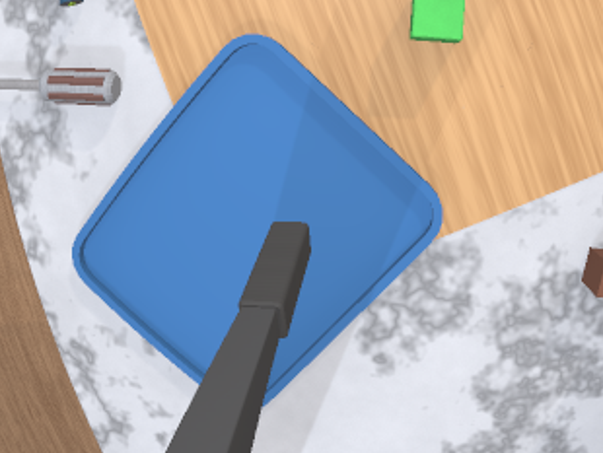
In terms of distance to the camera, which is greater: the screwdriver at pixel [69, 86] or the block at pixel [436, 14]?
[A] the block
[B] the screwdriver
B
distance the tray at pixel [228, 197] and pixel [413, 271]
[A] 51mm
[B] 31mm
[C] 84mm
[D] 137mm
D
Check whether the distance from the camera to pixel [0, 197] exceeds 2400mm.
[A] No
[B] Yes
A
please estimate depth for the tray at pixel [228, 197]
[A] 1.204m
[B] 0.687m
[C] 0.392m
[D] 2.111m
C
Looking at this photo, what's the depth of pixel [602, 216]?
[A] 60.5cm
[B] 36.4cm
B
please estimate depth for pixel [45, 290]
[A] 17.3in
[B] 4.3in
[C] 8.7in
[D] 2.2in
A
